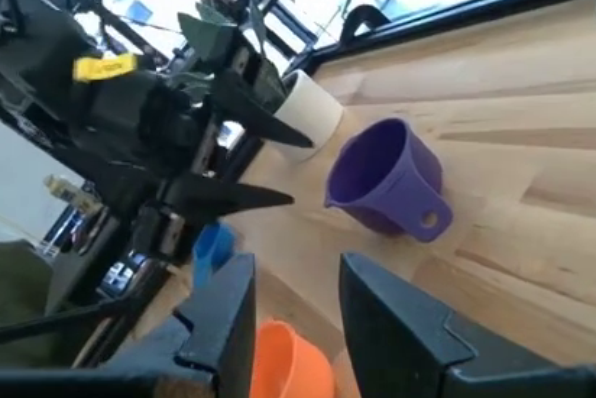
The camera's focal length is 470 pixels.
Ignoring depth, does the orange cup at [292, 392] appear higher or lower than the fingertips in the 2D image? lower
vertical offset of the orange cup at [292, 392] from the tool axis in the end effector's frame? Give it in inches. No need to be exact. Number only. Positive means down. 7
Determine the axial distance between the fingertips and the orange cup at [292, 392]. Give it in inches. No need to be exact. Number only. 5
